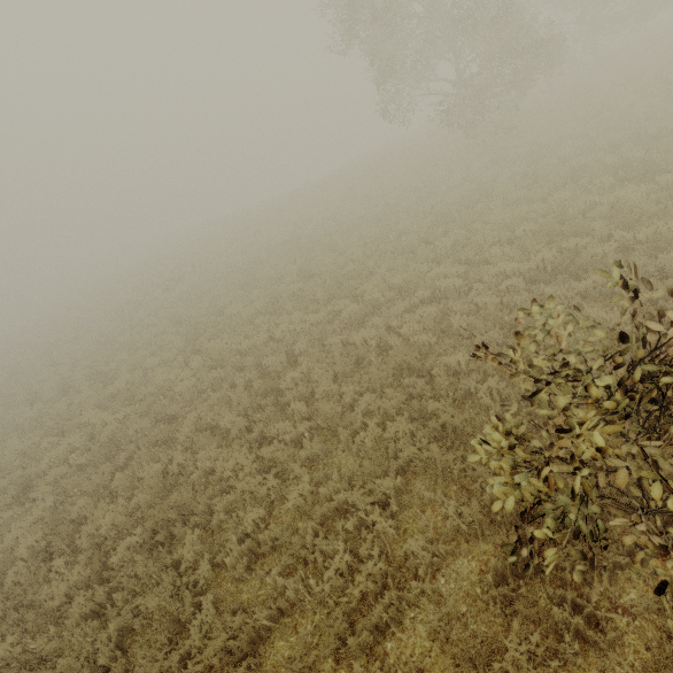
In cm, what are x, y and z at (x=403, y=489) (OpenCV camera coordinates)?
(97, 219, 526)

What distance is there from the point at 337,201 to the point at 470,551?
22.2 metres

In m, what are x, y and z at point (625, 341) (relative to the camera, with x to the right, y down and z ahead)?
(1.95, 0.03, 2.45)

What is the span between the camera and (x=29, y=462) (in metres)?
10.6

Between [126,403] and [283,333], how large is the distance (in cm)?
520

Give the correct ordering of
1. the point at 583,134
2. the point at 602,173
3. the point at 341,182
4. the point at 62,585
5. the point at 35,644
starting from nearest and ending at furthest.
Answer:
the point at 35,644 → the point at 62,585 → the point at 602,173 → the point at 583,134 → the point at 341,182

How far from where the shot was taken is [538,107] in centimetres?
2119

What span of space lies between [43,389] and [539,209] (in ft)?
67.3

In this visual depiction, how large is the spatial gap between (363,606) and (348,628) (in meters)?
0.34

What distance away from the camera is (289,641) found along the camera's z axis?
14.5 ft

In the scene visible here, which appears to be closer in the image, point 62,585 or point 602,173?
point 62,585

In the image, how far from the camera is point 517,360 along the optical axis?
3.22m

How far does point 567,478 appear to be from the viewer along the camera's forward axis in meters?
4.22

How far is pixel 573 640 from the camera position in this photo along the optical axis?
3328mm

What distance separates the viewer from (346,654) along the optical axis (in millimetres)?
3949

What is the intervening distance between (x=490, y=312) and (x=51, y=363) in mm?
20459

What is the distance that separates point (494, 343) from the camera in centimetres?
681

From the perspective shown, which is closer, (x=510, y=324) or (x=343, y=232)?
(x=510, y=324)

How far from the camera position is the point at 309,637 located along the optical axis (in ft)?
13.9

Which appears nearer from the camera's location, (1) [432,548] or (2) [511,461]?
(2) [511,461]

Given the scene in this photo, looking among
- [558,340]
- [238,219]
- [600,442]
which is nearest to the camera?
[600,442]

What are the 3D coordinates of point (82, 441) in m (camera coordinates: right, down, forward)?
(-7.12, 2.94, 10.42)
